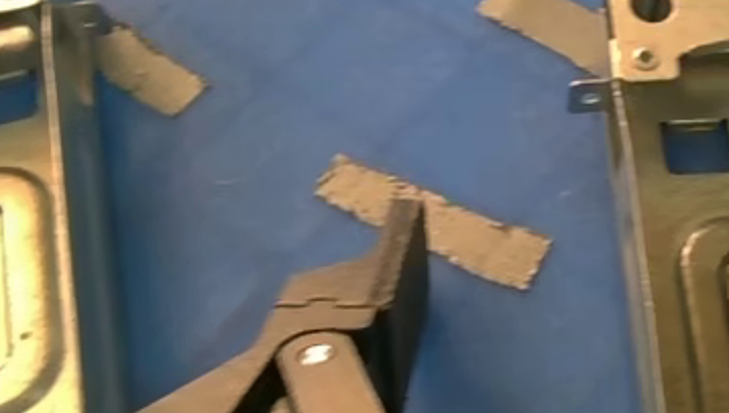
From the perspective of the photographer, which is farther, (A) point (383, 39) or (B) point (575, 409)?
(A) point (383, 39)

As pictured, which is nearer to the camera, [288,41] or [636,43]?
[636,43]

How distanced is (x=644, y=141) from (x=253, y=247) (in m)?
0.078

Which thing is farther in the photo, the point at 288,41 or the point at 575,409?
the point at 288,41

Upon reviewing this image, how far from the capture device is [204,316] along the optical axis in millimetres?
174

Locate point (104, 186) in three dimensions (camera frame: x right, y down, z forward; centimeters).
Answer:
(-4.9, -0.4, 18.7)

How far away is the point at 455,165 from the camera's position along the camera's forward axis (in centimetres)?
18.2

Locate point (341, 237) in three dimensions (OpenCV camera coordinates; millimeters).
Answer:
(-4, 6, 178)

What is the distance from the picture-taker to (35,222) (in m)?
0.179

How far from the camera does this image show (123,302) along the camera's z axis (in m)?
0.177

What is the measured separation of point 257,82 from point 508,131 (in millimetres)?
54

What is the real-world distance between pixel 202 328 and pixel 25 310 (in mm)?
30

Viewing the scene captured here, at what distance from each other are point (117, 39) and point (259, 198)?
0.052 meters

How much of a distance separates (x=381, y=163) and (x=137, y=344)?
0.057m

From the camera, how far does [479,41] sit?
196 millimetres

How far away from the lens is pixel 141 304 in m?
0.177

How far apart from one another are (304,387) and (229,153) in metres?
0.090

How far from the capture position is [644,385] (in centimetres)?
15.4

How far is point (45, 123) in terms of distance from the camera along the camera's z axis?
0.611 feet

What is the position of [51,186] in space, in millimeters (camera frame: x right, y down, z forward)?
(-56, -4, 180)

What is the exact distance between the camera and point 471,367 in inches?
6.40
